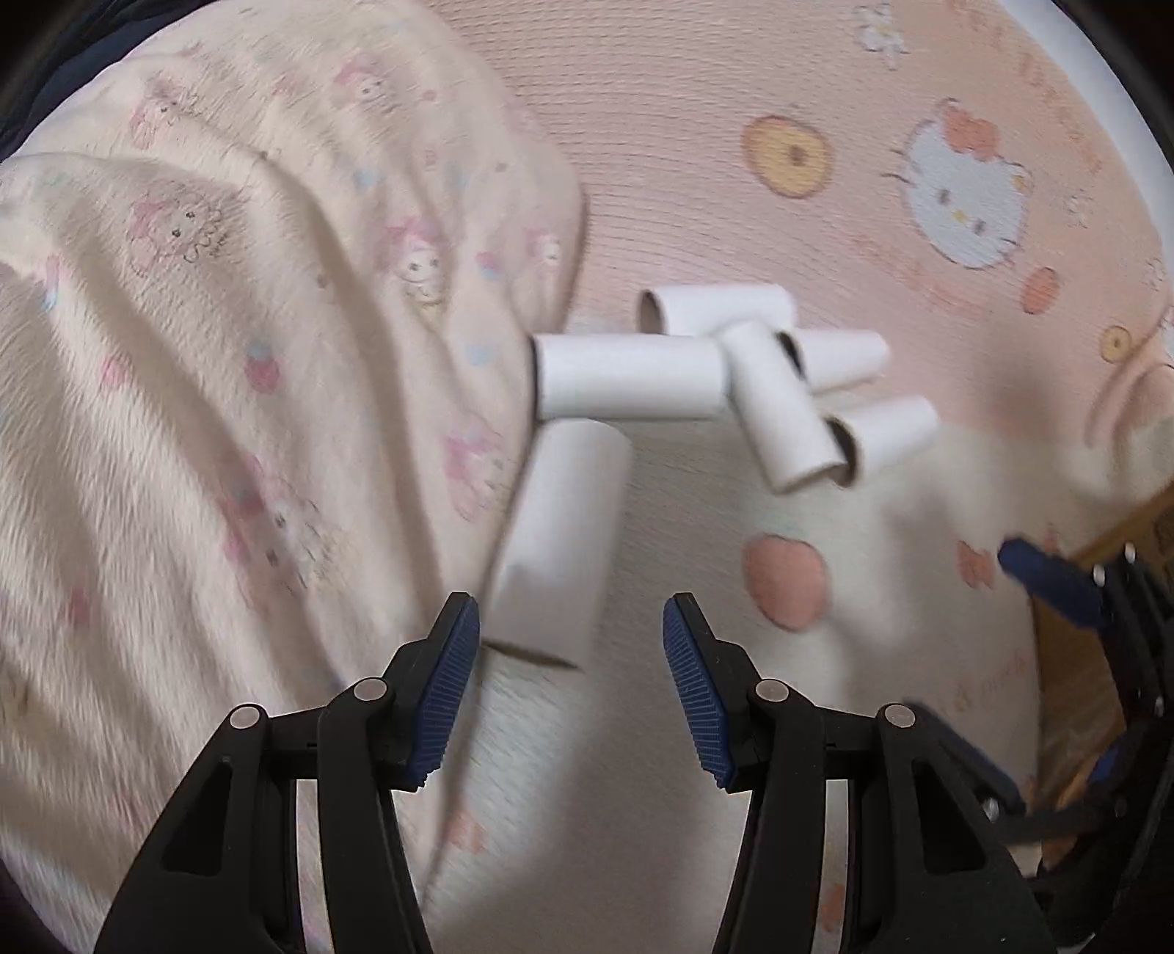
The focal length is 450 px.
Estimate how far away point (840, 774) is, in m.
0.061
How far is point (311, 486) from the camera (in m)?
0.117
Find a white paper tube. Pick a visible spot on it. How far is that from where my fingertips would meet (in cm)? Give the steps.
Where the fingertips would meet: at (577, 606), depth: about 13.1 cm
White paper tube: at (548, 588), depth: about 15.8 cm
Ahead = object depth - fingertip depth = 15.8 - 13.1 = 2.7 cm
Right of the fingertips: about -1.0 cm
Down from the fingertips: about 0.1 cm
Straight-line distance = sqrt(ahead^2 + right^2 + down^2) = sqrt(2.7^2 + (-1.0)^2 + 0.1^2) = 2.9 cm
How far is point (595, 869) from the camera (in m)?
0.137
